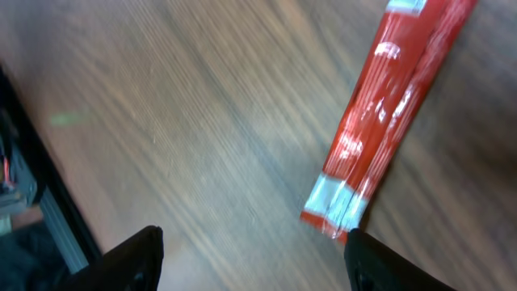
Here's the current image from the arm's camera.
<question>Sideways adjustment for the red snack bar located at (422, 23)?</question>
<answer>right by 67 mm</answer>
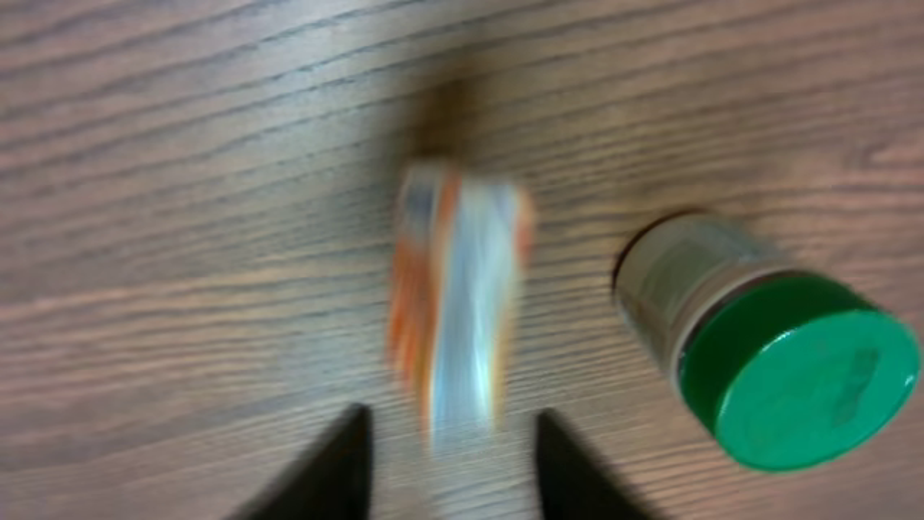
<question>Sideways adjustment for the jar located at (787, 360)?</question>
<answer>right by 101 mm</answer>
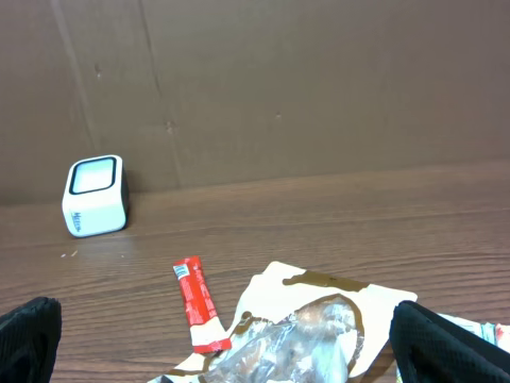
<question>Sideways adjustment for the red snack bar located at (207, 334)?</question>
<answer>left by 19 mm</answer>
